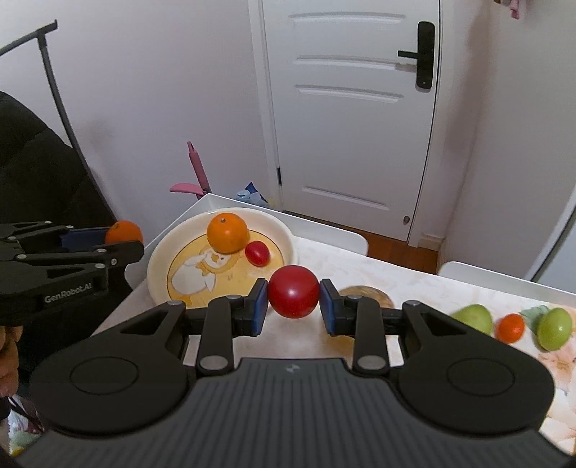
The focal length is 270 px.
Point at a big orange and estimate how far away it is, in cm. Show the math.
Position in the image: (226, 233)
Endpoints: (207, 236), (248, 229)
Apparent size = √((248 - 207)² + (236 - 229)²) = 42 px
Physical size ≈ 5.9 cm
Distance = focal length · physical size / apparent size = 270 · 5.9 / 42 = 37.9 cm
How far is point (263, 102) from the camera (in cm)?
124.8
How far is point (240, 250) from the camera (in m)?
0.38
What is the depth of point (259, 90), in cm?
121.0
